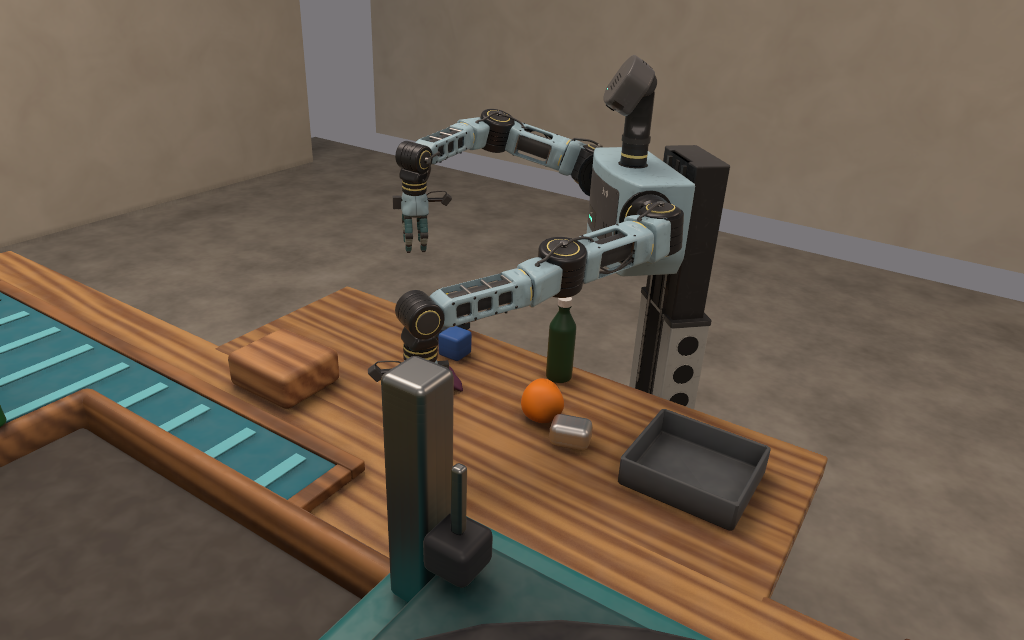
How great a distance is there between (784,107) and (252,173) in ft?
12.840

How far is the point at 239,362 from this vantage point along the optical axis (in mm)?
1543

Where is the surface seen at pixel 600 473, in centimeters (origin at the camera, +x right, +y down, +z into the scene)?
(16.6, 28.8, 138.4)

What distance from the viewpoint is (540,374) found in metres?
1.688

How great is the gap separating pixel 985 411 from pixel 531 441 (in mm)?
2652

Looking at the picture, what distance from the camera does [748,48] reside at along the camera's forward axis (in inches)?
196.73

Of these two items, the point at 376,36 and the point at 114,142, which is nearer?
the point at 114,142

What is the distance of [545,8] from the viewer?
5.691 m

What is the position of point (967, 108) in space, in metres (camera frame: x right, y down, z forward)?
(2.749, -1.276, 4.447)

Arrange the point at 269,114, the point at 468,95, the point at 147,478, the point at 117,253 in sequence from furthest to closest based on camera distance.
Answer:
1. the point at 468,95
2. the point at 269,114
3. the point at 117,253
4. the point at 147,478

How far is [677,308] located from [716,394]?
152.4 cm

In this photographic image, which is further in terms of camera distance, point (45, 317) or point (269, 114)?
point (269, 114)

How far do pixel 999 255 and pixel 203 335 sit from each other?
4.699 metres

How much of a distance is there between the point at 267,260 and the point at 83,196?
1371 mm

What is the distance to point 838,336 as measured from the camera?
3750mm

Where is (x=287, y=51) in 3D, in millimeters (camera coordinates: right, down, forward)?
(-1710, -2045, 5612)

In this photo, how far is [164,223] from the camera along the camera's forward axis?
15.598 ft

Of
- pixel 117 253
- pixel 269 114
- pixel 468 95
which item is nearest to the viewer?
pixel 117 253

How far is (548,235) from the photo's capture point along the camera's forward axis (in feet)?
15.913

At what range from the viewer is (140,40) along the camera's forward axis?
182.92 inches

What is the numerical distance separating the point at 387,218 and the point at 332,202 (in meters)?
0.519

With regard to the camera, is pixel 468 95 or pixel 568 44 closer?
pixel 568 44

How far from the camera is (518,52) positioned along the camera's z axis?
595.8 cm
